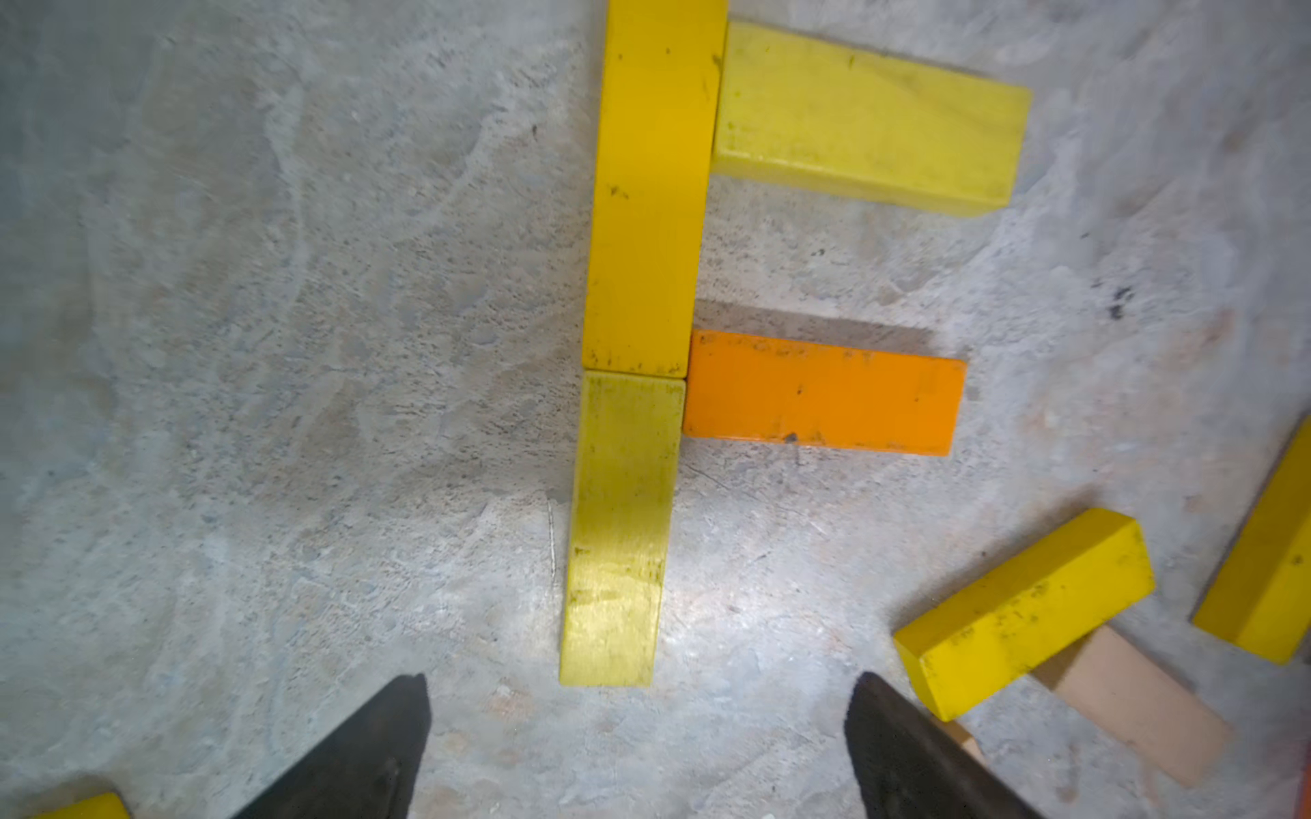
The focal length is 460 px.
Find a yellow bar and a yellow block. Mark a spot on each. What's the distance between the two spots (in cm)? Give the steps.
Yellow bar: at (625, 467), depth ~ 12.6 cm
Yellow block: at (840, 121), depth ~ 11.9 cm
Difference across the image ~ 10.2 cm
Depth difference = 12.6 - 11.9 = 0.7 cm
Straight-line distance = sqrt(difference across the image**2 + depth difference**2) = sqrt(10.2**2 + 0.7**2) = 10.2 cm
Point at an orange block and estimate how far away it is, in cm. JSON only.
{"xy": [776, 390], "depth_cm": 12.9}
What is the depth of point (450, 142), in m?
0.119
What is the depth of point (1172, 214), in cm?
15.1
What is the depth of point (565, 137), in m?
0.122
